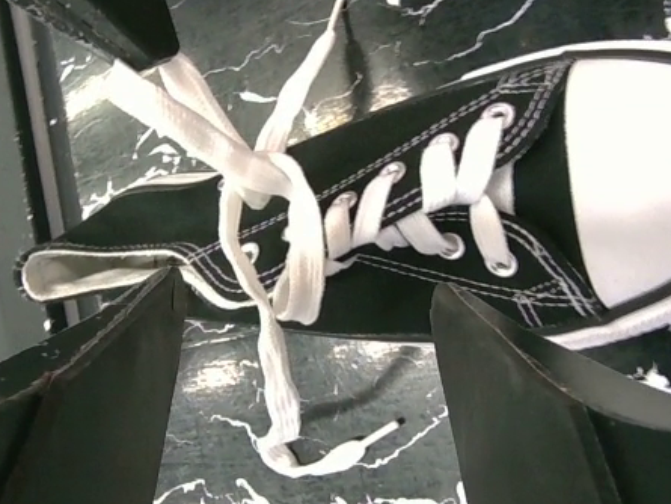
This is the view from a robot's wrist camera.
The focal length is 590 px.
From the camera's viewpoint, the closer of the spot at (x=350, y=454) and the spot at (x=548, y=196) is the spot at (x=548, y=196).
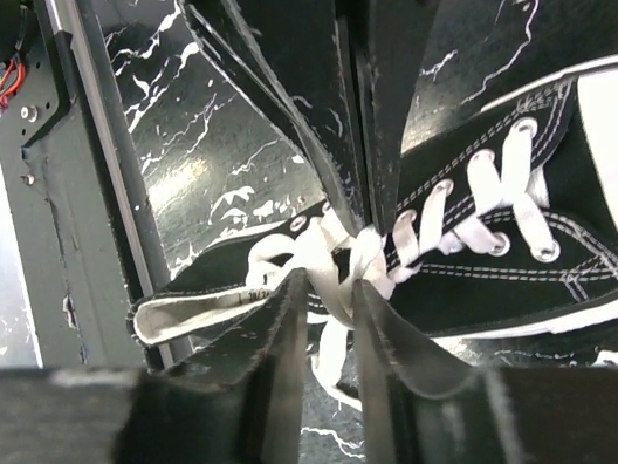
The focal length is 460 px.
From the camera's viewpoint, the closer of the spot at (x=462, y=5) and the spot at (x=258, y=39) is the spot at (x=258, y=39).
